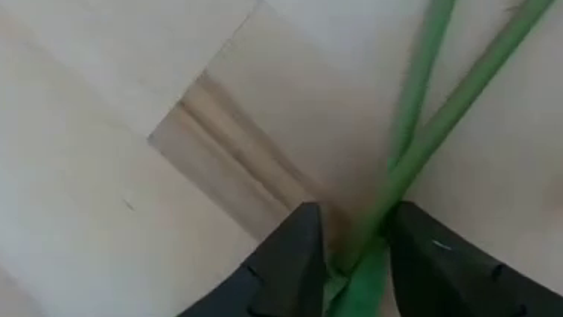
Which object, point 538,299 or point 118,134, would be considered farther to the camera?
point 118,134

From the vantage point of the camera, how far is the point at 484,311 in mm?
60

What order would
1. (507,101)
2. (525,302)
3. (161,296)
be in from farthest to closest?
(161,296)
(507,101)
(525,302)

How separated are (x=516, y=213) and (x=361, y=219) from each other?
0.036m

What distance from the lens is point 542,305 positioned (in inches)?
2.35

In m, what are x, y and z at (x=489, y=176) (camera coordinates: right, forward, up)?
(0.048, 0.108, -0.004)

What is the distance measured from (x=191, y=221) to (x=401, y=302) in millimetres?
56

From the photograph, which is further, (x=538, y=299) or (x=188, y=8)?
(x=188, y=8)

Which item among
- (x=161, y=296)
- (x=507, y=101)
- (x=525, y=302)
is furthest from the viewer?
(x=161, y=296)

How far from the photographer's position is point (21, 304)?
5.36 inches

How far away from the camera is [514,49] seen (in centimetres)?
10.3

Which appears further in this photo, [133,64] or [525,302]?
[133,64]

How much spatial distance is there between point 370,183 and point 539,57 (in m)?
0.047

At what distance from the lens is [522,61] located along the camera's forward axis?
4.06 inches

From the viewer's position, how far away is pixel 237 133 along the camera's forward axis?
0.385ft

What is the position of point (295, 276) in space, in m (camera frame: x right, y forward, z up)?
(0.002, 0.070, -0.017)

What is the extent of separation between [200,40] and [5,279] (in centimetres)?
8.5

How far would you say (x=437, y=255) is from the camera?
0.077m

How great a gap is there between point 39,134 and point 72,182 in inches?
0.58

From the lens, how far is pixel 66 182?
0.128 m

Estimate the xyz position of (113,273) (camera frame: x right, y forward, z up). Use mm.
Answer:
(-44, 130, -30)

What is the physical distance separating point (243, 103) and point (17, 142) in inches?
2.42

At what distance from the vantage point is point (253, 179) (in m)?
0.119
